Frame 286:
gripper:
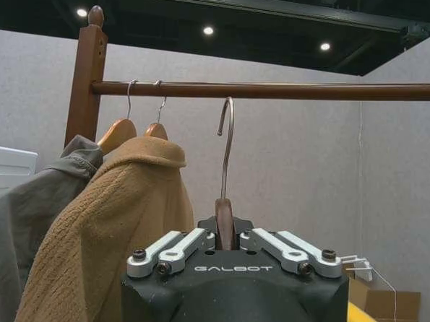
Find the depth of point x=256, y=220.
189 centimeters
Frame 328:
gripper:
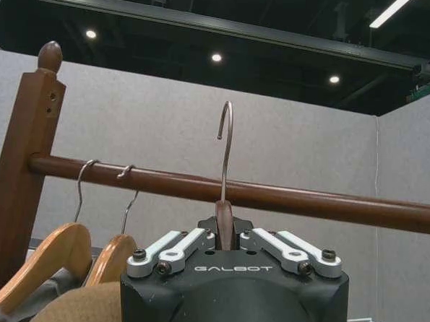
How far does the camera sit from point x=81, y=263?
31 centimeters
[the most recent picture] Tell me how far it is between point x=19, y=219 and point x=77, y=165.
9 centimeters
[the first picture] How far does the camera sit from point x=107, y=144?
42 centimeters
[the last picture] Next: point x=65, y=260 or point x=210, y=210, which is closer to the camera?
point x=65, y=260
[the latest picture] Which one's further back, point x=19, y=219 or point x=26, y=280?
point x=19, y=219
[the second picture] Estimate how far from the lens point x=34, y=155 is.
33 centimeters
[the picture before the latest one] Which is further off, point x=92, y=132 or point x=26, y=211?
point x=92, y=132
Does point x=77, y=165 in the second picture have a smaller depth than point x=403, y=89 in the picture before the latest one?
yep
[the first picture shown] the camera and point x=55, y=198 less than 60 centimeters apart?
yep
